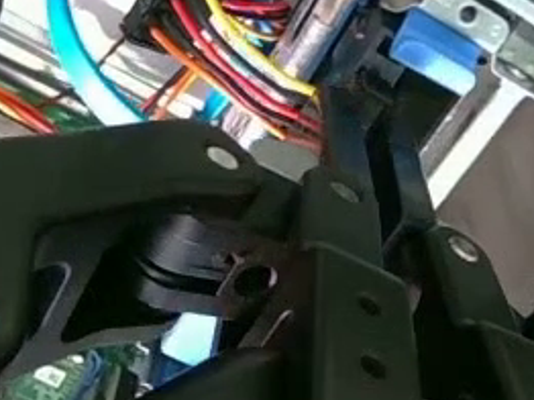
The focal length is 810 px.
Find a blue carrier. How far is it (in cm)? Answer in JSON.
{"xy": [445, 52], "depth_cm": 15.1}
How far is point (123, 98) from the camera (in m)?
0.156
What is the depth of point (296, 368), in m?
0.084
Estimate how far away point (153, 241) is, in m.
0.109
